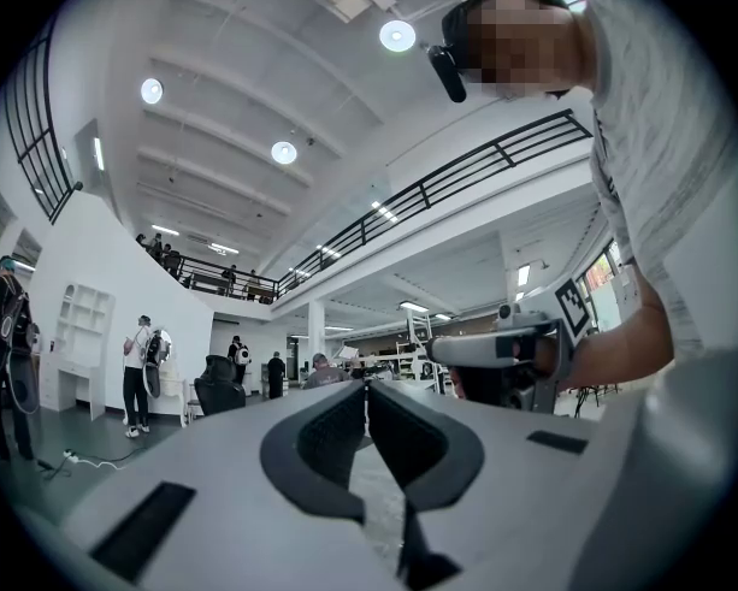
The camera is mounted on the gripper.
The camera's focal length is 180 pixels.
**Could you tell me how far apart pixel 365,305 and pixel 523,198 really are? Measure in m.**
4.38 meters

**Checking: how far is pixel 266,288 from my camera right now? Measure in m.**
5.50 meters

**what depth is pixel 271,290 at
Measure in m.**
5.44 meters

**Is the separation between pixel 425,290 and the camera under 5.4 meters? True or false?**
true

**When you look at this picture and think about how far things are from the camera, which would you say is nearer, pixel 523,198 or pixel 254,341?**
pixel 523,198

